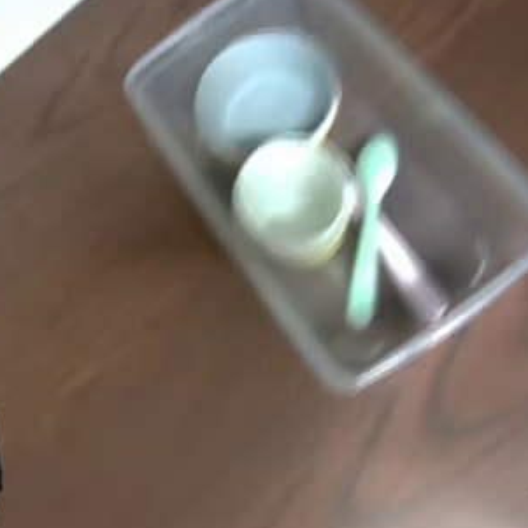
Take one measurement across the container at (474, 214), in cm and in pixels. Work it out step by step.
Physical span: about 33.7 cm
Opposite edges: (210, 6), (464, 324)
Span in the image = sqrt((464 - 210)^2 + (324 - 6)^2) = 407 px
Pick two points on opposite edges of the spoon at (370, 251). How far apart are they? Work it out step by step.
Physical span: about 17.3 cm
Opposite edges: (365, 327), (379, 133)
Span in the image = sqrt((379 - 365)^2 + (327 - 133)^2) = 195 px
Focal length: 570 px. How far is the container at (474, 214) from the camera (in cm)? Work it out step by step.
Distance = focal length * physical span / span in the image = 570 * 33.7 / 407 = 47.2 cm
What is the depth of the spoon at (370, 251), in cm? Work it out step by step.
Distance = focal length * physical span / span in the image = 570 * 17.3 / 195 = 50.6 cm
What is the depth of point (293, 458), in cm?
45.2
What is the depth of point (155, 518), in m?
0.460
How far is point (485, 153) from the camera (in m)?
0.490
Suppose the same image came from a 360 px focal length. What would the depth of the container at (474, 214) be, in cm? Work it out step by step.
Distance = focal length * physical span / span in the image = 360 * 33.7 / 407 = 29.8 cm
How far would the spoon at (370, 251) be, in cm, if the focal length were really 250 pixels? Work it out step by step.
Distance = focal length * physical span / span in the image = 250 * 17.3 / 195 = 22.2 cm
